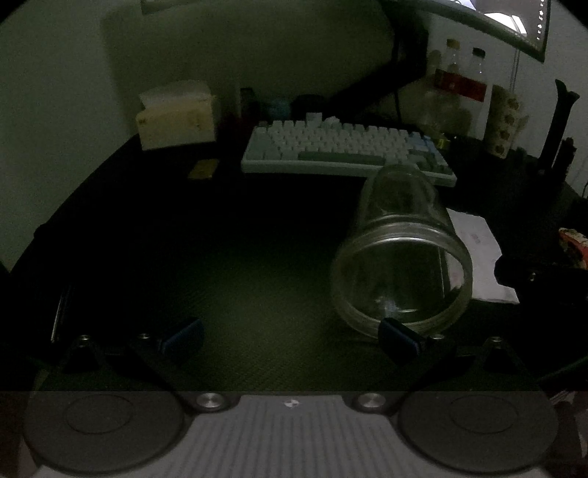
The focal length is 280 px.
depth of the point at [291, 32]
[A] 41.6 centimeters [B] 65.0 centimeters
A
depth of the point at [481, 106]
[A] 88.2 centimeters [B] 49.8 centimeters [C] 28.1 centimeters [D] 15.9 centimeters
B
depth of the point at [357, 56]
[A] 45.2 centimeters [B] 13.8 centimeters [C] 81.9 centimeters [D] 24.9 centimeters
A
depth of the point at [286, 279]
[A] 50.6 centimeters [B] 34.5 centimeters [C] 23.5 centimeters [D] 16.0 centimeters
C
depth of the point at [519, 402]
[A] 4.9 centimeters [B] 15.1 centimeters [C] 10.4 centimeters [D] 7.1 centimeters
A
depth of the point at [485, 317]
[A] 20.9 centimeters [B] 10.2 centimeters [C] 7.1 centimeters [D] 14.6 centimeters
A
